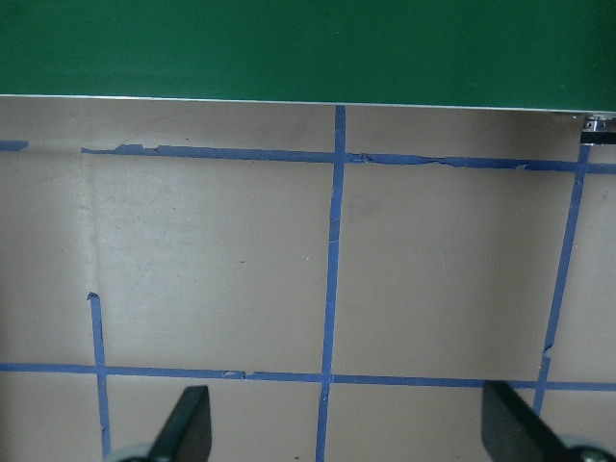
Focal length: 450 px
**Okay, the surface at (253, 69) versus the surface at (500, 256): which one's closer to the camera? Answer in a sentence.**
The surface at (253, 69) is closer.

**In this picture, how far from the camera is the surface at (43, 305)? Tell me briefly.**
476 mm, roughly.

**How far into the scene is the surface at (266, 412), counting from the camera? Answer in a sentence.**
The camera is 507 mm from the surface at (266, 412).

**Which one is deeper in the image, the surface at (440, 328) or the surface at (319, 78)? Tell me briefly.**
The surface at (440, 328), I'd say.

